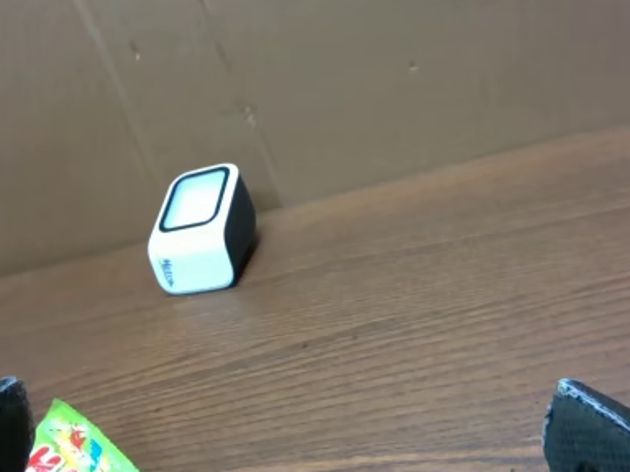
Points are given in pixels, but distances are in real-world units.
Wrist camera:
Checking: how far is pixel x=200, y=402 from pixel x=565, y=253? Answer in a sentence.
Measured in 3D, the distance from pixel x=200, y=402 to pixel x=565, y=253 is 29.5 centimeters.

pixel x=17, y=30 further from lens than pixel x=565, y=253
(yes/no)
Yes

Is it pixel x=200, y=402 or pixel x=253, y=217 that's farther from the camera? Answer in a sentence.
Looking at pixel x=200, y=402 and pixel x=253, y=217, the one further back is pixel x=253, y=217.

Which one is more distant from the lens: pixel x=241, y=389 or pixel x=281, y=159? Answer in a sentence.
Given pixel x=241, y=389 and pixel x=281, y=159, the farther one from the lens is pixel x=281, y=159.

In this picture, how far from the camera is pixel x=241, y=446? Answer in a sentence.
In this image, the depth of pixel x=241, y=446 is roughly 34.6 centimeters.

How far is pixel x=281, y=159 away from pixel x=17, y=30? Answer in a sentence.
The actual distance between pixel x=281, y=159 and pixel x=17, y=30 is close to 35.0 centimeters.

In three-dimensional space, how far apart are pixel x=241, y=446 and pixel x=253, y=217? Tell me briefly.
From pixel x=241, y=446 to pixel x=253, y=217 it is 30.0 centimeters.

